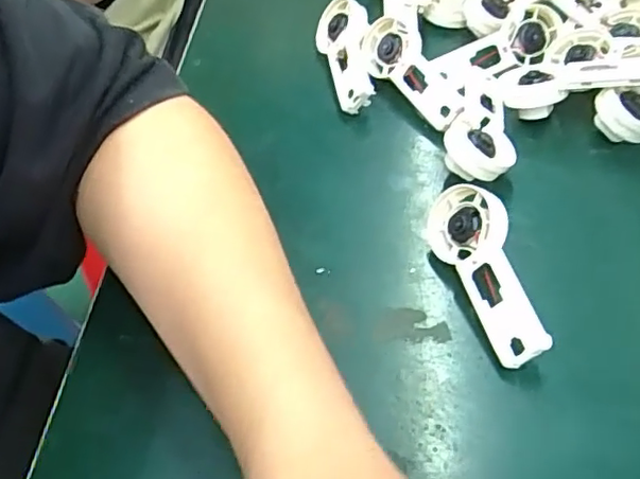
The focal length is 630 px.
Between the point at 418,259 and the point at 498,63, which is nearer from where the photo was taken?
the point at 418,259

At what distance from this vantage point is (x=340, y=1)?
17.05 inches

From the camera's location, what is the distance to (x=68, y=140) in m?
0.27

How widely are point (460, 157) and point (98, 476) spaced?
23.5 cm

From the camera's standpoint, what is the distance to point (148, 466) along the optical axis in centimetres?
26.6

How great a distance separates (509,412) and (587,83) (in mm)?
190

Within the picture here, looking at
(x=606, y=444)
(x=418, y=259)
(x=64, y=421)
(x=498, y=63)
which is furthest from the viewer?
(x=498, y=63)

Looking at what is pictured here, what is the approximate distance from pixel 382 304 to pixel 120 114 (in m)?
0.15

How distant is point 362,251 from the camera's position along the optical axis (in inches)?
13.16

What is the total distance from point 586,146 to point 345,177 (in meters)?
0.14

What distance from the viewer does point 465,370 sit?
28.6 centimetres

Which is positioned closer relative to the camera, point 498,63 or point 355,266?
point 355,266

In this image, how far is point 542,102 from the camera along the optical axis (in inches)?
14.28

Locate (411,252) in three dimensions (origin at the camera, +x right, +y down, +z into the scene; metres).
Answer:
(0.048, 0.007, 0.330)

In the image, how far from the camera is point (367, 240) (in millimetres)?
339

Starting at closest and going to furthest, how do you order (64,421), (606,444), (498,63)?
(606,444)
(64,421)
(498,63)

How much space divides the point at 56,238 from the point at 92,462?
0.341 ft

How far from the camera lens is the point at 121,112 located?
285 millimetres

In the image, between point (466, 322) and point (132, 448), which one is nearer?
point (132, 448)

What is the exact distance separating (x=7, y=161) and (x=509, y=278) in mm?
216

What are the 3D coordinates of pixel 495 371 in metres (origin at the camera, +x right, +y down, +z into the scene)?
(0.079, 0.060, 0.285)

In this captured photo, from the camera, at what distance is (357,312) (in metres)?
0.31

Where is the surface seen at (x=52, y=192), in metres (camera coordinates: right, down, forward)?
(-0.116, -0.020, 0.276)
